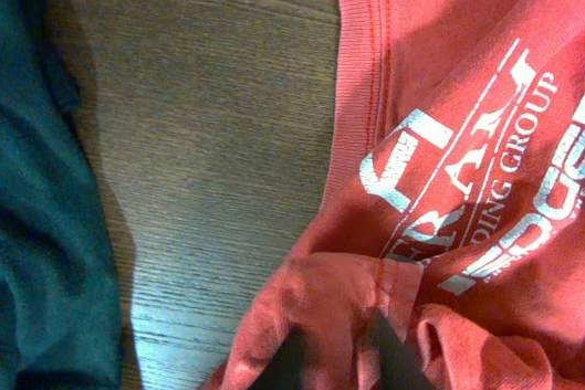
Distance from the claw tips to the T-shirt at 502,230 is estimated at 78 mm.
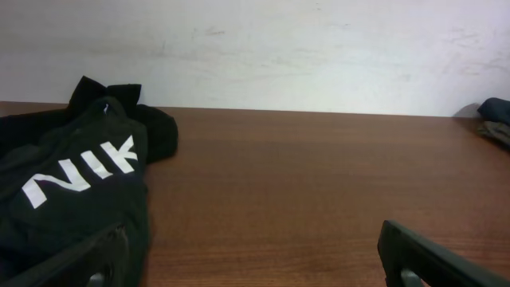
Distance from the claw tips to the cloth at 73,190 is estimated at 316 mm.
